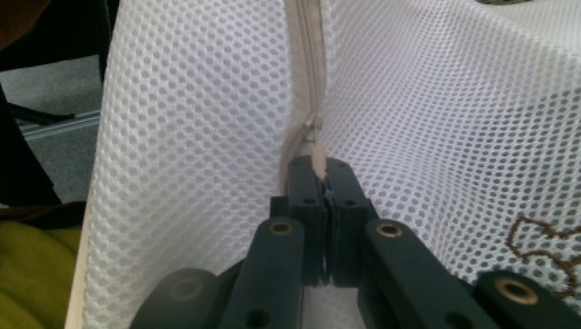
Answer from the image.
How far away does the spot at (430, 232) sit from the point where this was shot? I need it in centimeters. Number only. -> 9.9
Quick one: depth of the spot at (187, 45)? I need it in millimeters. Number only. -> 96
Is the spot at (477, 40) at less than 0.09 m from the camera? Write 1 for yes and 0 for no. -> 0
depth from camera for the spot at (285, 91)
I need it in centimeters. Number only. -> 10.1
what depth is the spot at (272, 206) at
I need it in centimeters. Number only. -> 8.4
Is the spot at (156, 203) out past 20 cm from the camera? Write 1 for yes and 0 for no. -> 0
